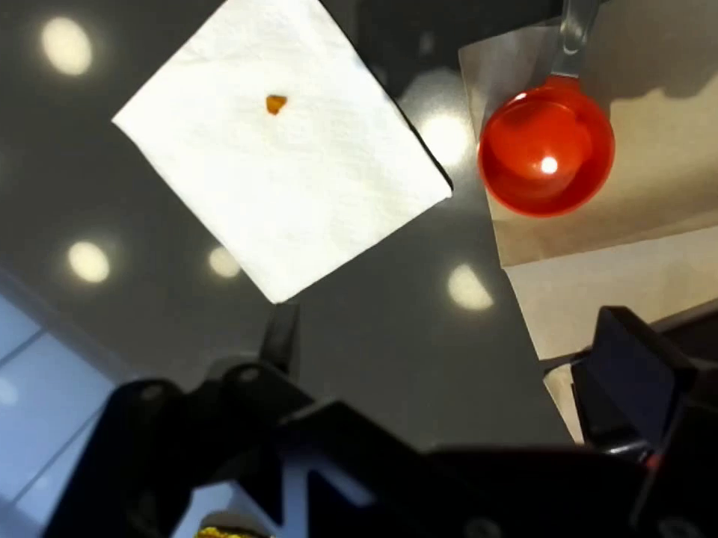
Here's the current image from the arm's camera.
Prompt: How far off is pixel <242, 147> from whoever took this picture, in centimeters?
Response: 33.4 centimeters.

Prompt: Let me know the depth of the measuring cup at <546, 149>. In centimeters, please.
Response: 27.8 centimeters.

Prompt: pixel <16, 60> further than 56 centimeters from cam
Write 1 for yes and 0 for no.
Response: 0

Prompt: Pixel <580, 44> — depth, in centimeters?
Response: 27.1 centimeters.

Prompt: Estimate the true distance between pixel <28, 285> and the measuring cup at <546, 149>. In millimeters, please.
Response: 390 millimeters.

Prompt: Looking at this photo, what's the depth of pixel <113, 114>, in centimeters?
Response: 34.5 centimeters.

